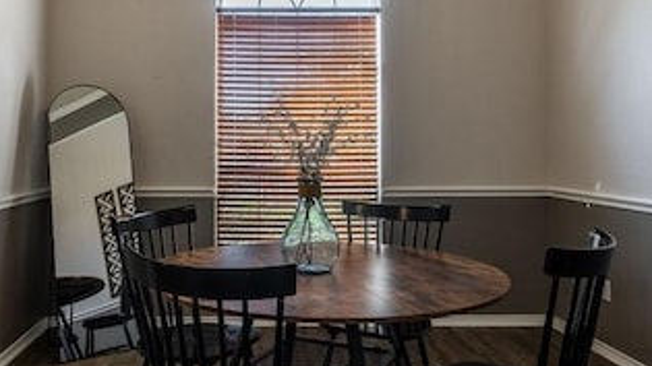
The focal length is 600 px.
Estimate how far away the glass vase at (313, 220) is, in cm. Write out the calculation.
Opposite edges: (298, 181), (328, 272)
Actual span: about 35.9 cm
Span in the image = sqrt((328 - 298)^2 + (272 - 181)^2) = 96 px
Depth = focal length * actual span / span in the image = 600 * 35.9 / 96 = 224.4 cm
